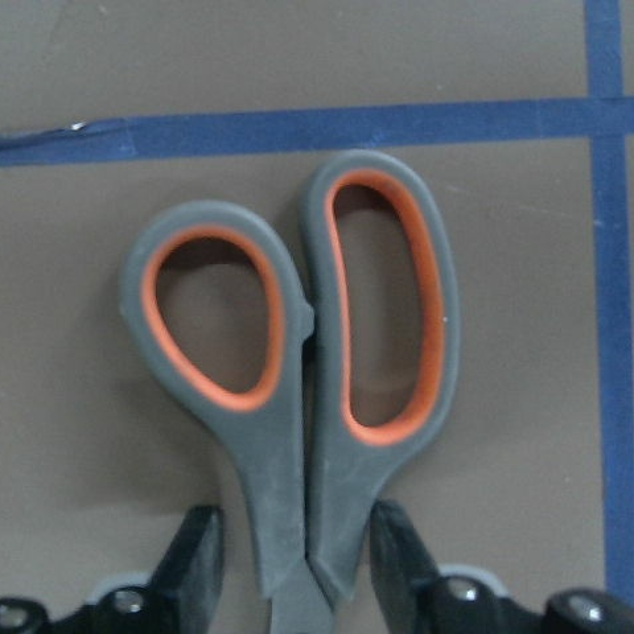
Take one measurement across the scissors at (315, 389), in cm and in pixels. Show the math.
Physical size ≈ 6.6 cm
Edges: (216, 436), (459, 323)
Size in pixels = √((459 - 216)² + (436 - 323)²) = 268 px
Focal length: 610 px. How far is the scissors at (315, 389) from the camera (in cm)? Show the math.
Distance from the camera = focal length · physical size / size in pixels = 610 · 6.6 / 268 = 15.0 cm
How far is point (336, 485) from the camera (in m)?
0.14
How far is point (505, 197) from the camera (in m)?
0.15
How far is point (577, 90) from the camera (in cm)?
15.6
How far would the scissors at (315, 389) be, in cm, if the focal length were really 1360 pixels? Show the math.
Distance from the camera = focal length · physical size / size in pixels = 1360 · 6.6 / 268 = 33.5 cm
